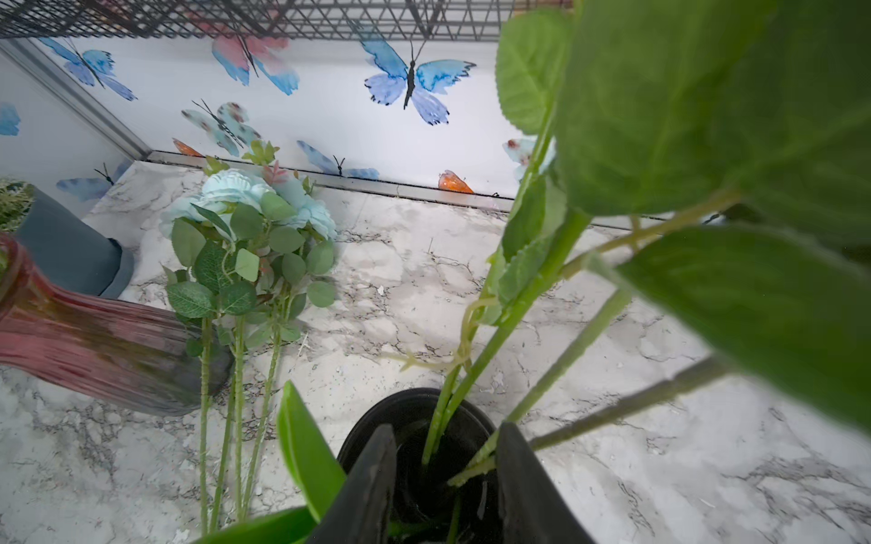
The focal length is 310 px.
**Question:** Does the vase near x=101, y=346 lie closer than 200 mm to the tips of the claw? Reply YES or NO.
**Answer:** NO

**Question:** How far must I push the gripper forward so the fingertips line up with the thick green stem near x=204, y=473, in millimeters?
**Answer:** 140 mm

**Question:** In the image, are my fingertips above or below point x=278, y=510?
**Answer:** above

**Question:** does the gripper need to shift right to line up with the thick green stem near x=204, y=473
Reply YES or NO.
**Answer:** NO

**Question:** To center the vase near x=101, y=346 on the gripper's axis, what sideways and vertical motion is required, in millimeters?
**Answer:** left by 288 mm, then down by 82 mm

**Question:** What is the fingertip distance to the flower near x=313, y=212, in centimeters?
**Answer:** 37.3 cm

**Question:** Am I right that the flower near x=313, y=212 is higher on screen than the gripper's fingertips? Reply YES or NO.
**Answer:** YES

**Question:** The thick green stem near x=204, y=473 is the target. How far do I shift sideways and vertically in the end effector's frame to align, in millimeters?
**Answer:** left by 256 mm, then down by 244 mm

